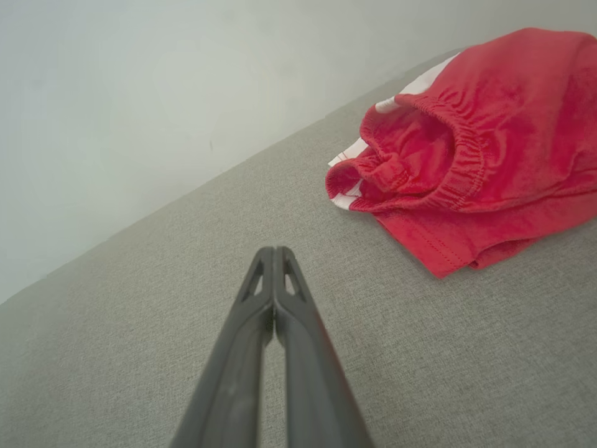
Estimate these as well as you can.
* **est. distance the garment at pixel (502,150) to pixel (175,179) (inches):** 22
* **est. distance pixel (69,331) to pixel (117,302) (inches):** 2
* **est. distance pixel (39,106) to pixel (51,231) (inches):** 11
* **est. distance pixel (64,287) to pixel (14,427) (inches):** 7
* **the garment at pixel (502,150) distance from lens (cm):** 15
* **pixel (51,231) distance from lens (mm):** 615
